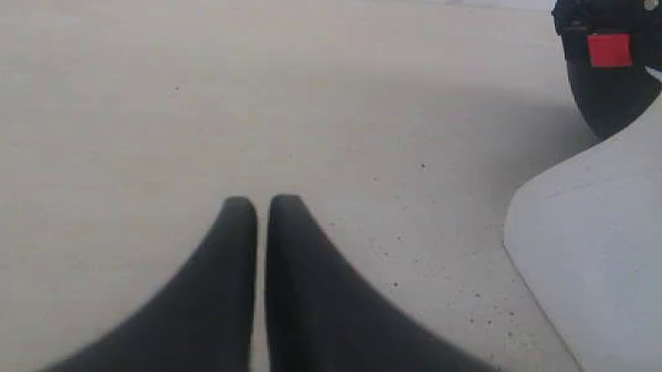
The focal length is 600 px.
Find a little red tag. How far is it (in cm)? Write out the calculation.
Pixel: (609, 49)
Endpoints: (609, 33), (609, 67)
Apparent size = 67 − 33 = 34 px
Actual size ≈ 2.1 cm
Distance = focal length × actual size ÷ apparent size = 600 × 2.1 ÷ 34 = 37.1 cm
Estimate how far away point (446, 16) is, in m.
0.696
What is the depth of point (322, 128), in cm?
47.7
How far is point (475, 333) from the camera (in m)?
0.335
